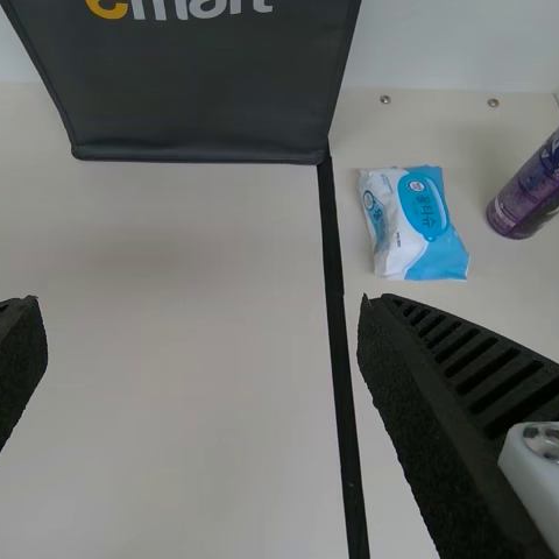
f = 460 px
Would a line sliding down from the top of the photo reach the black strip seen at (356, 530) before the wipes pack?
no
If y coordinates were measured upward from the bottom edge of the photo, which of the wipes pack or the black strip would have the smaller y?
the black strip
